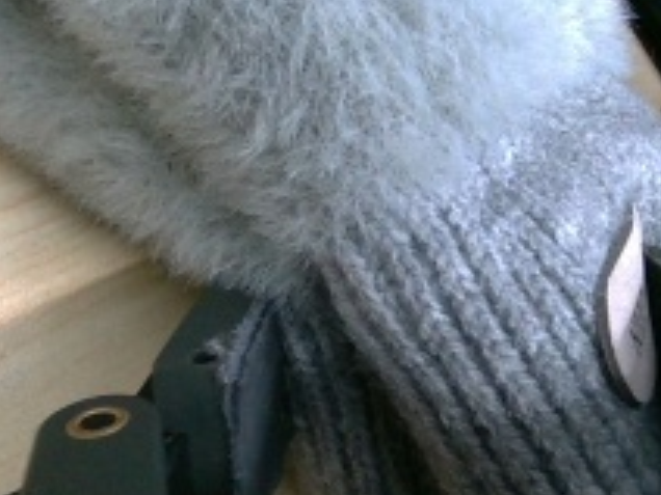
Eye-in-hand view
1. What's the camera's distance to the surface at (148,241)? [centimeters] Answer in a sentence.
That's 10.2 cm.
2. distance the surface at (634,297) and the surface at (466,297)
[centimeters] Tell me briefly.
Around 2.4 cm.
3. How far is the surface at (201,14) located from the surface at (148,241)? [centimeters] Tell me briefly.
Straight line: 3.3 cm.
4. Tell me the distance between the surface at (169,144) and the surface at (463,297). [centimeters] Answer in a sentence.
I get 3.9 cm.
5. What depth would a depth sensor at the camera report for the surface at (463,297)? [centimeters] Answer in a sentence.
It's 7.6 cm away.
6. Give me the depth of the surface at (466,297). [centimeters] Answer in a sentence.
I'd estimate 7.6 cm.
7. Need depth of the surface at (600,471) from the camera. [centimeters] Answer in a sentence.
The camera is 7.4 cm from the surface at (600,471).
